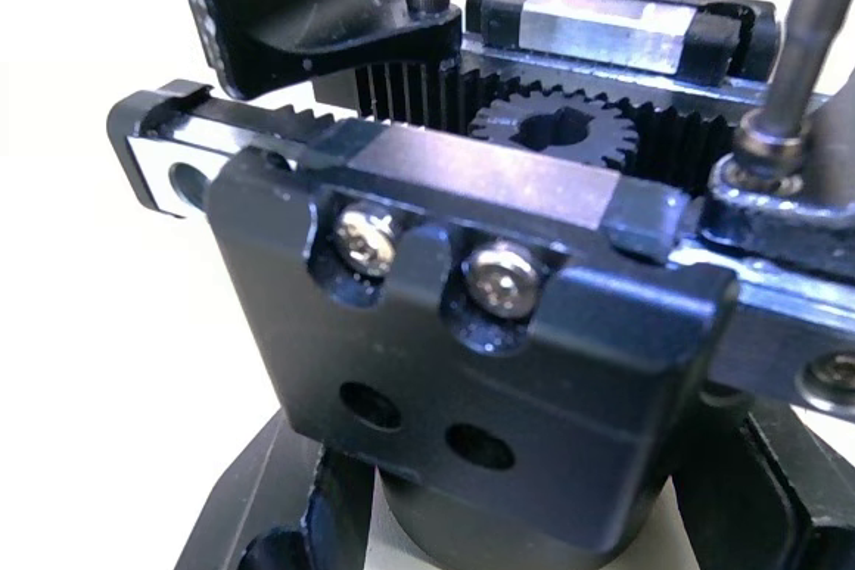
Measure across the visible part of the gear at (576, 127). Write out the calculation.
Physical size ≈ 1.5 cm
Edge pixels: (486, 106), (636, 141)
Size in the image = √((636 − 486)² + (141 − 106)²) = 154 px
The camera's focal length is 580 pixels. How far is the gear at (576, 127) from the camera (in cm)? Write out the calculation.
Distance = focal length × physical size / size in the image = 580 × 1.5 / 154 = 5.6 cm
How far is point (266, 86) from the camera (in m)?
0.06
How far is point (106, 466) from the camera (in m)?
0.10
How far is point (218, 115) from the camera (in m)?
0.06
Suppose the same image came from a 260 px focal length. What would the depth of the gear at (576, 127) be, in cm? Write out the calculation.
Distance = focal length × physical size / size in the image = 260 × 1.5 / 154 = 2.5 cm
